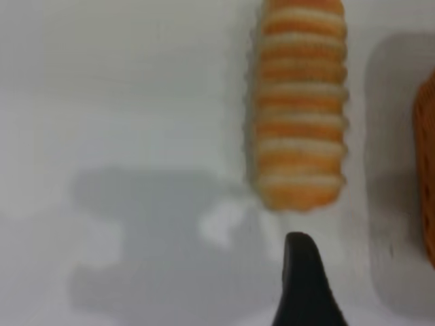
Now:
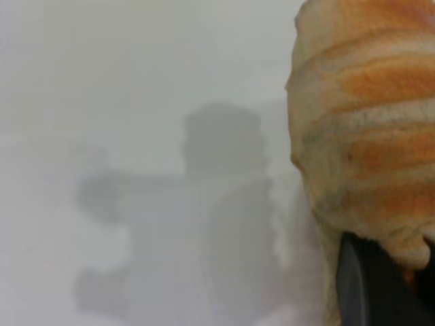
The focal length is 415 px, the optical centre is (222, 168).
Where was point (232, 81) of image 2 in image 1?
out of view
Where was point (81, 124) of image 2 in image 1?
out of view
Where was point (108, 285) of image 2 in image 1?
[218, 88]
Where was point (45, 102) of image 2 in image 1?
out of view
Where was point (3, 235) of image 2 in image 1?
[138, 17]
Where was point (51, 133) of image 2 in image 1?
out of view
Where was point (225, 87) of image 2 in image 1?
out of view
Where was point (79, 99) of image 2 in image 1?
out of view
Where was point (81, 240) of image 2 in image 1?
[203, 43]
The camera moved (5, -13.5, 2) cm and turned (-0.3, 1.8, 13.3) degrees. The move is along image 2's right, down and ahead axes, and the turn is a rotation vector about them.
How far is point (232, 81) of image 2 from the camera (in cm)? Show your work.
Match in image 1: out of view, so can't triangulate
Depth by eye ≈ 31.3 cm
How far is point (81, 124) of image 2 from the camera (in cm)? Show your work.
Match in image 1: out of view, so can't triangulate
Depth by eye ≈ 29.1 cm
